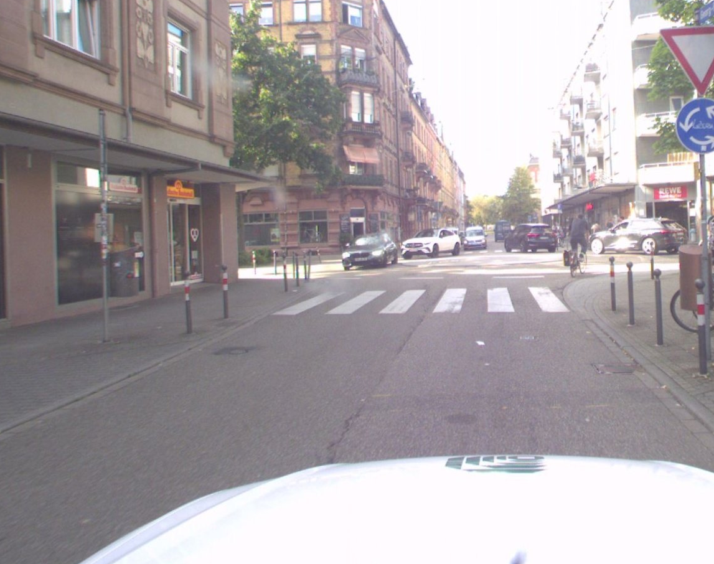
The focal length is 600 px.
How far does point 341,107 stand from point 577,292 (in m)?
30.7

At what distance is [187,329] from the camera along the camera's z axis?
424 inches

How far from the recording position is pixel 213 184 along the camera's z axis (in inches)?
730

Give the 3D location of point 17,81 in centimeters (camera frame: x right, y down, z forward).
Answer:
(-551, -339, 1137)

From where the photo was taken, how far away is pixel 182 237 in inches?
736

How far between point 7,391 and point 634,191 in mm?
32260

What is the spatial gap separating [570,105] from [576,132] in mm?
10549

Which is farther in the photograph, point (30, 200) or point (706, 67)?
point (30, 200)

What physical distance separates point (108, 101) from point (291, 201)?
28.0 meters

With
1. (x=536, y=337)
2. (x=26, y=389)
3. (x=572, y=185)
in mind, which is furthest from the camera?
(x=572, y=185)

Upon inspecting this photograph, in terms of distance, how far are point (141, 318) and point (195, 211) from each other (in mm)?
7246

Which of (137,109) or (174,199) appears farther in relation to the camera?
(174,199)

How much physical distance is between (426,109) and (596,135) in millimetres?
37294

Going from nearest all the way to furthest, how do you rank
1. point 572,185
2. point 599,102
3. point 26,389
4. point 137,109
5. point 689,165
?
point 26,389 → point 137,109 → point 689,165 → point 599,102 → point 572,185

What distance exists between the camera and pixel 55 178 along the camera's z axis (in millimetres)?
12112

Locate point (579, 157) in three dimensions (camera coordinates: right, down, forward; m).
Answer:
(18.37, -10.05, 46.47)

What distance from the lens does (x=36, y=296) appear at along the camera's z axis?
11909mm

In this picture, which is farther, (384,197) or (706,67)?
(384,197)

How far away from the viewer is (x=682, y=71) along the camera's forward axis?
5.66 metres

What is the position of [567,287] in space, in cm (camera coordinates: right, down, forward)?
(509, 16, 1387)

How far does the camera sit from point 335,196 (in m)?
41.1

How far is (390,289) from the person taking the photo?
15.1 metres

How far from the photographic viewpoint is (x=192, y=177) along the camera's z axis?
56.1 ft
